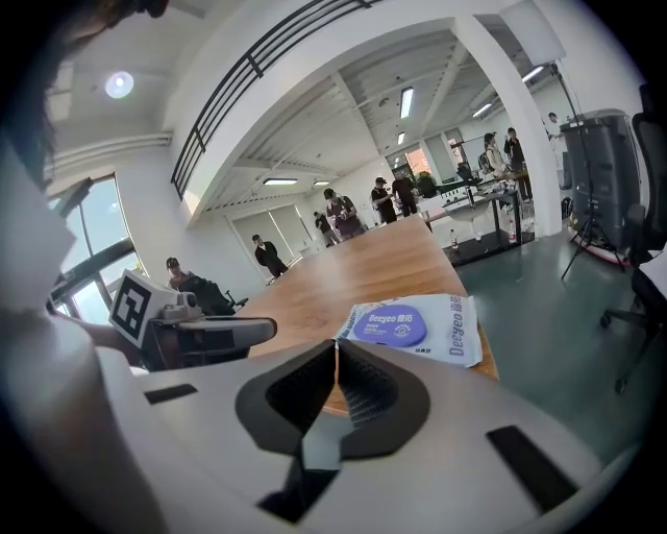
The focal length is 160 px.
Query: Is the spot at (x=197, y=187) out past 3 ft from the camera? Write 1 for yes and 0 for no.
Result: 1
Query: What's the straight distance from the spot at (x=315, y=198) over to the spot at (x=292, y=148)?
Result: Around 7.6 ft, point to point.
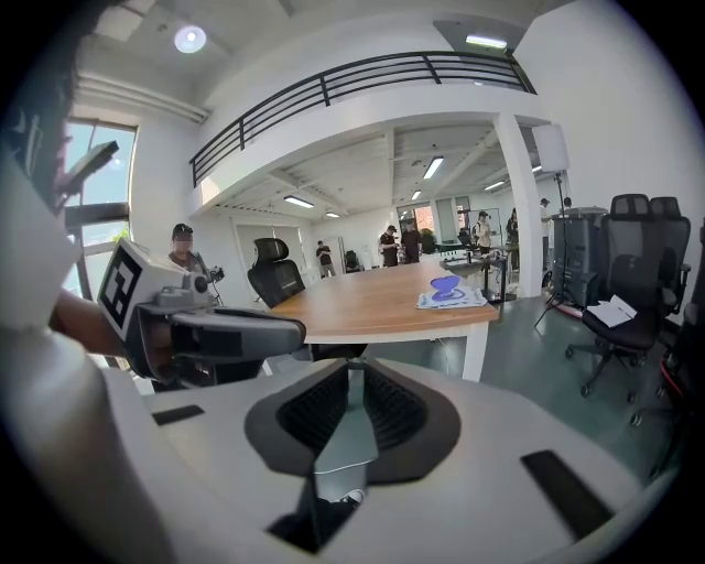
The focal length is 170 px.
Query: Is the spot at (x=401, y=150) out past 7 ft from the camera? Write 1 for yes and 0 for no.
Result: 1
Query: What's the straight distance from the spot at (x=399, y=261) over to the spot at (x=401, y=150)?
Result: Around 8.3 ft, point to point.
